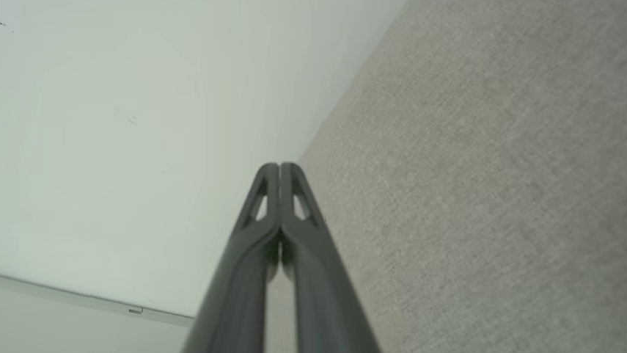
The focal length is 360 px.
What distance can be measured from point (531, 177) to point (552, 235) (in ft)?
0.094

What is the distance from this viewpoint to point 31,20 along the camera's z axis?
1.659ft

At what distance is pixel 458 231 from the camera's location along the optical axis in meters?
0.202

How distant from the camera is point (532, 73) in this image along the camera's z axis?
192 mm

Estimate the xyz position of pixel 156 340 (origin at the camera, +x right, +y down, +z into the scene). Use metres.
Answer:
(-0.453, 0.472, 1.013)

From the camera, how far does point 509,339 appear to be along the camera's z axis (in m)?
0.163

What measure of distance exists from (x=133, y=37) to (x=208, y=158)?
0.861 ft

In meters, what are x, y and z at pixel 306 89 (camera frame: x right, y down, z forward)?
(-0.013, -0.154, 0.624)

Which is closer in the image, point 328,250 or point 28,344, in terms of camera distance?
point 328,250

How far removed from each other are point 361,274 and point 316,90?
427 mm

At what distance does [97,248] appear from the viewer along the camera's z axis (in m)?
0.836

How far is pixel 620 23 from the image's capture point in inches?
6.31

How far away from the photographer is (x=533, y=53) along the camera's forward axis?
19.6 cm

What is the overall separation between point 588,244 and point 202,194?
0.701 m

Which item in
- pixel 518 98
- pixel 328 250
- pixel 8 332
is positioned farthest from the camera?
pixel 8 332

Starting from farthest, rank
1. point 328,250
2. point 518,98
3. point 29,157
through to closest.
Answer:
1. point 29,157
2. point 518,98
3. point 328,250

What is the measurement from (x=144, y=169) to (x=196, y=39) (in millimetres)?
302

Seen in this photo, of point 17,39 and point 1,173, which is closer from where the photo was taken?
point 17,39

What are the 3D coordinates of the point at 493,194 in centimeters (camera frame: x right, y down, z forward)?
(9.0, 0.8, 19.1)

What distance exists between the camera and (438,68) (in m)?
0.264

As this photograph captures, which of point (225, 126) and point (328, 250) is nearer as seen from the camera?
point (328, 250)

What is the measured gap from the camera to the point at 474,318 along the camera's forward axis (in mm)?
179

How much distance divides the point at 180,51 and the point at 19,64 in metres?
0.284
